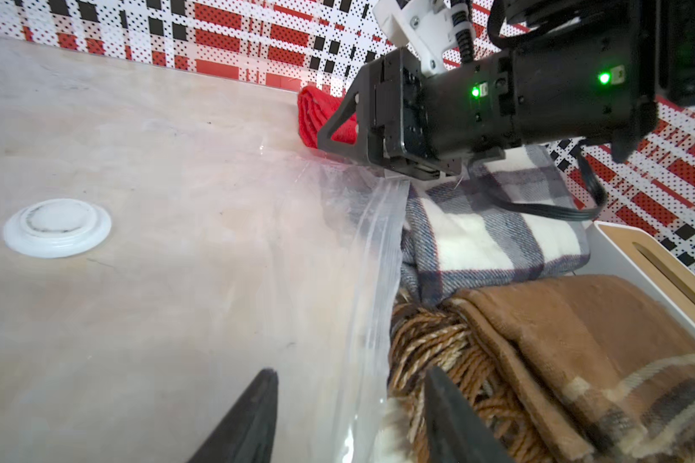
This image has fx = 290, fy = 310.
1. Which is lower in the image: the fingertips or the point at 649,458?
The point at 649,458 is lower in the image.
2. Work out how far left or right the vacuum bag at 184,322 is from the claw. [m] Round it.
0.11m left, approximately.
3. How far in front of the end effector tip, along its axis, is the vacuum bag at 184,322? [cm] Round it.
About 8cm.
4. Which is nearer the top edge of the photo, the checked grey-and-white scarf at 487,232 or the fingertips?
The checked grey-and-white scarf at 487,232 is nearer the top of the photo than the fingertips.
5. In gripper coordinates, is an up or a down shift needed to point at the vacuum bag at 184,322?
You'd move down.
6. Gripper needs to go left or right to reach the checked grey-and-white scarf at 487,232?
Confirmed: right.
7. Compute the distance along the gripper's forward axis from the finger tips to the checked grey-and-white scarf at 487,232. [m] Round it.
About 0.20m.
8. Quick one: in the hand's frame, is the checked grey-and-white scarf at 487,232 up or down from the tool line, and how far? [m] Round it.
Move the gripper 0.06m down.
